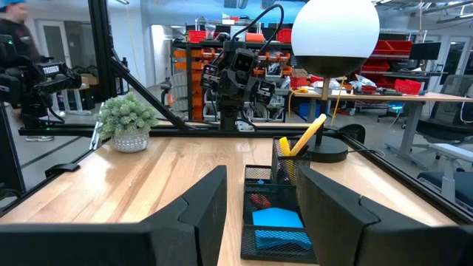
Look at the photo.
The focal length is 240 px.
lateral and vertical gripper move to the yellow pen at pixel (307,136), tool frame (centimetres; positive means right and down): 8.7, 6.6
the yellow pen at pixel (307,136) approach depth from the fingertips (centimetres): 22.0
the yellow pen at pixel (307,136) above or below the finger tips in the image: above
